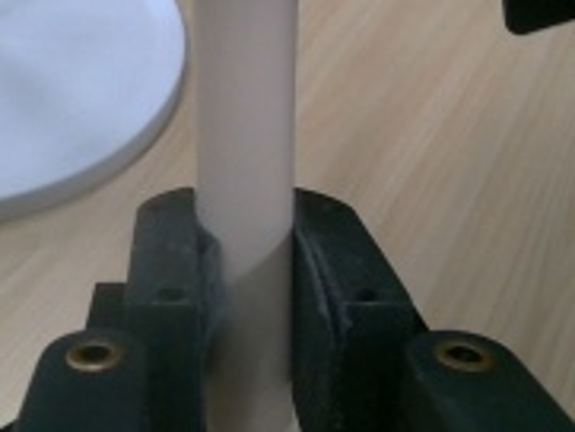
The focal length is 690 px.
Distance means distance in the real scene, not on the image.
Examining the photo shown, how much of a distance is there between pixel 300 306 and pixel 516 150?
26.1 cm

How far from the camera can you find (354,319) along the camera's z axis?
0.078 m

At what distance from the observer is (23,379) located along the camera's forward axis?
0.669ft

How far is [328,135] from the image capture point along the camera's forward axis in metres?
0.307

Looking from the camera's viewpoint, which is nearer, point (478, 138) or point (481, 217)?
point (481, 217)

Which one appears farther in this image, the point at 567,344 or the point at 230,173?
the point at 567,344

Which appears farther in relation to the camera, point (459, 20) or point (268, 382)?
point (459, 20)

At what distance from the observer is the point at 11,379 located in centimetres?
20.3

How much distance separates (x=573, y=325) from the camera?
0.899ft

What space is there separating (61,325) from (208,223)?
0.470 feet

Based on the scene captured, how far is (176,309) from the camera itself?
7.5 cm

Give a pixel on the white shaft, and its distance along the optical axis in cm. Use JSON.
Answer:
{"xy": [249, 61], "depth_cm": 8.6}

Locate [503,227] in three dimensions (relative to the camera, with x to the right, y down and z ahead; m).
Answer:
(0.086, 0.004, 0.298)

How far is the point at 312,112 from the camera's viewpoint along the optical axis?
0.313 m

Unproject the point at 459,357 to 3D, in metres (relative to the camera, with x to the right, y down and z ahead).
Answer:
(0.018, 0.015, 0.077)

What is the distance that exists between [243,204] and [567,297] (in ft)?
0.727

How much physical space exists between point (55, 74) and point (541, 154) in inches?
8.61

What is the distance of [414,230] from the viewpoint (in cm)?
28.5
